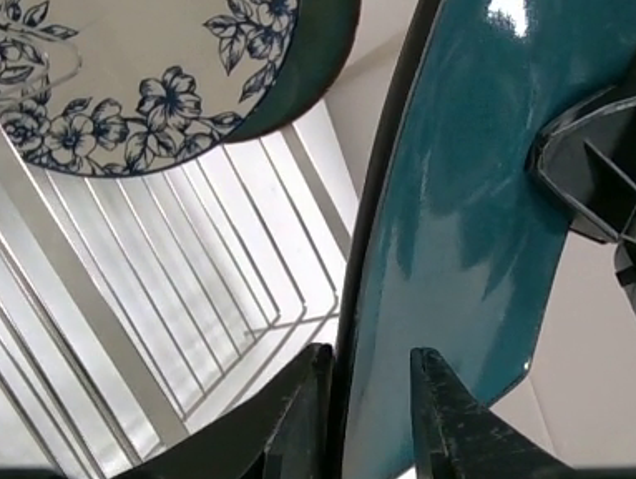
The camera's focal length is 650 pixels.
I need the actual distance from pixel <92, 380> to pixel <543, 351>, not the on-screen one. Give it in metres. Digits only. 0.676
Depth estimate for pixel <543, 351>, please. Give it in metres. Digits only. 0.879
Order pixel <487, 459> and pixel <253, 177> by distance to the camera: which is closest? pixel <487, 459>
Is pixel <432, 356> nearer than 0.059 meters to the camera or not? No
